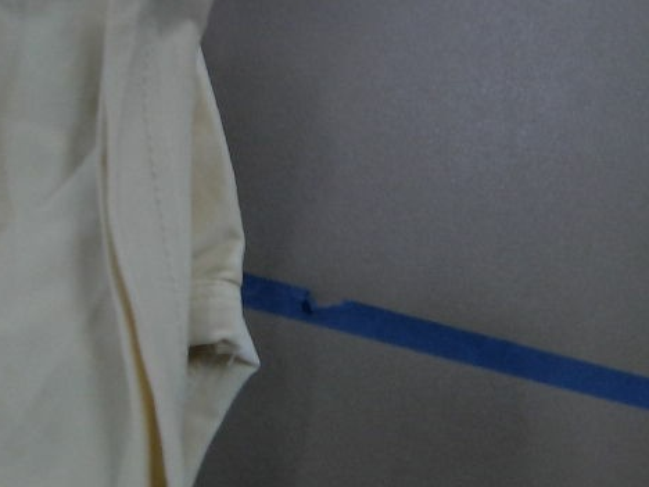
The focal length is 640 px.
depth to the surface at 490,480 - 195 mm.
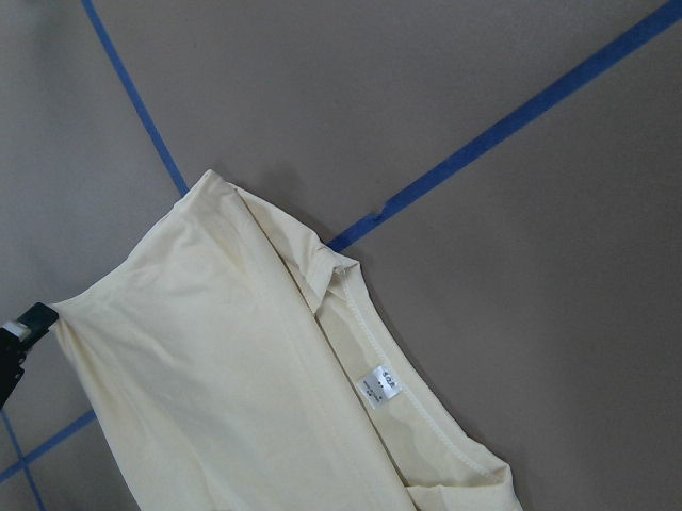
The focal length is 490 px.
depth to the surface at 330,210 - 323 mm.
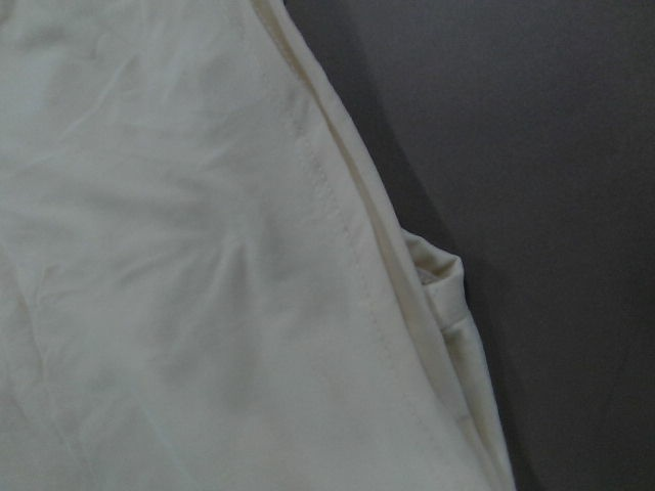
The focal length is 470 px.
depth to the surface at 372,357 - 192 mm.
